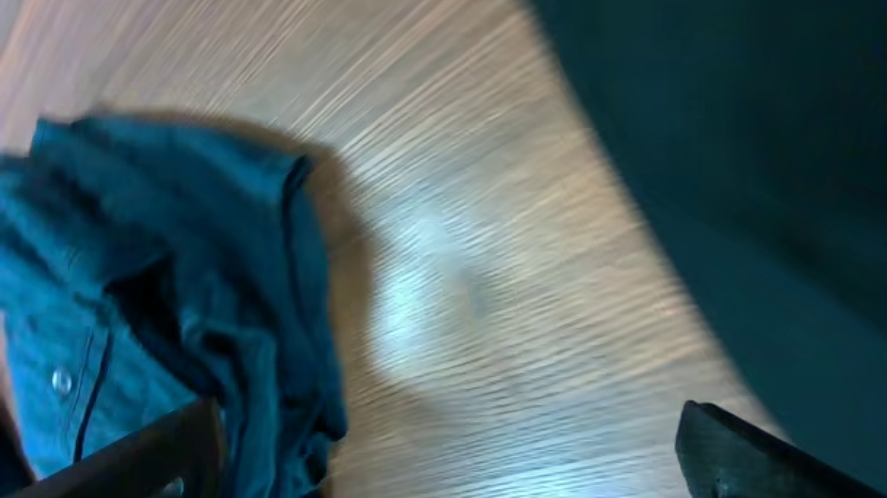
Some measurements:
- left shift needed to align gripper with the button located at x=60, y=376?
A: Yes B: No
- A: Yes
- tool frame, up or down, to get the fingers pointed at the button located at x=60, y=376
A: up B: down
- B: down
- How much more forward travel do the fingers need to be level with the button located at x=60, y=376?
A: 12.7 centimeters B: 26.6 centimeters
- A: 12.7 centimeters
